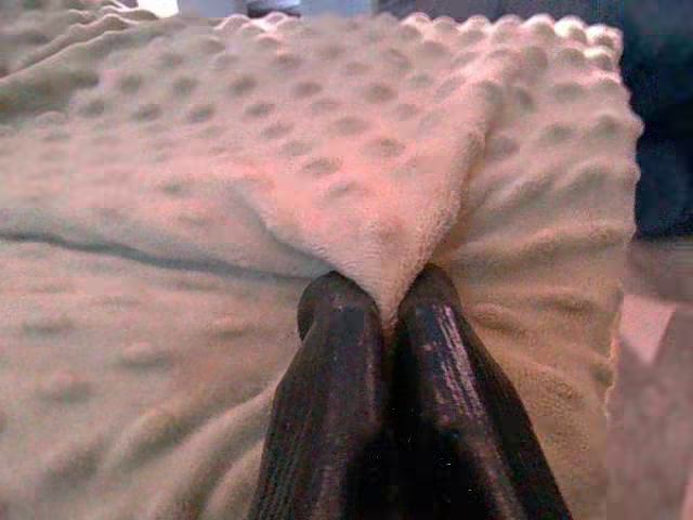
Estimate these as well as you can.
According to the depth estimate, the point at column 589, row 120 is 138 millimeters from the camera.
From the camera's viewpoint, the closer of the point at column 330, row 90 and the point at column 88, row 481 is the point at column 88, row 481.
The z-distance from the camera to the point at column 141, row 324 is 97 millimeters.
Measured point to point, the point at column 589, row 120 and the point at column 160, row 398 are 143 millimeters apart.
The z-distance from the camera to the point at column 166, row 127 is 152 millimeters.
